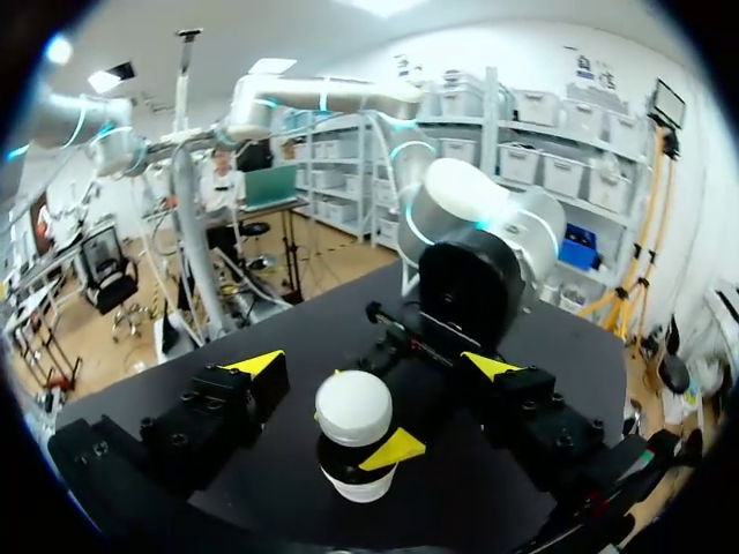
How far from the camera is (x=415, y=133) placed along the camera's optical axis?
464mm

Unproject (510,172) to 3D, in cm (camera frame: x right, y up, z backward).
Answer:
(89.9, 65.8, -132.9)

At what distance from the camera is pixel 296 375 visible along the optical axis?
1.114ft

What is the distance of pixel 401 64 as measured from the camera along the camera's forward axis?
203.9 cm

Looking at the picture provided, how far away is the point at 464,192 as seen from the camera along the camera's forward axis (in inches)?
10.67

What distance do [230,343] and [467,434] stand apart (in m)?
0.42

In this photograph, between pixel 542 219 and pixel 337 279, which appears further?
pixel 337 279

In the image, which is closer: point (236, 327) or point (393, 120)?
point (393, 120)

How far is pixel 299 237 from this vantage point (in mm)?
2892

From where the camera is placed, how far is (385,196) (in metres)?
2.27

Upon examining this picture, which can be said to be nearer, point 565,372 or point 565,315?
point 565,372

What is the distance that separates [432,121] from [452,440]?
2.01 metres

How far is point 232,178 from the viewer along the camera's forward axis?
66.94 inches

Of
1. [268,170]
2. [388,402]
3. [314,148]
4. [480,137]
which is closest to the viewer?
[388,402]

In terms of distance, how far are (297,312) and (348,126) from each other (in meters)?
2.60

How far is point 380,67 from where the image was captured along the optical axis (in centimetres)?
224.2

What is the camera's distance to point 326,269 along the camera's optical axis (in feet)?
7.07

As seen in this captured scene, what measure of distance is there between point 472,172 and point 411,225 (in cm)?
11.4

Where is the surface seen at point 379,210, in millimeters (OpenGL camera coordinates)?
(47, 630, -2440)

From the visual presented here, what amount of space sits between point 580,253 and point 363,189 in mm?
2127

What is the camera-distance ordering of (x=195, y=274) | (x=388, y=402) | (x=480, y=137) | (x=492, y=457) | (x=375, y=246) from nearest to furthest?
1. (x=388, y=402)
2. (x=492, y=457)
3. (x=195, y=274)
4. (x=480, y=137)
5. (x=375, y=246)

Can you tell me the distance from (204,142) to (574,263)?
205.4 centimetres

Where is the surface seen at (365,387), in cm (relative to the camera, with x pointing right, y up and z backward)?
(-0.5, -6.0, -11.7)
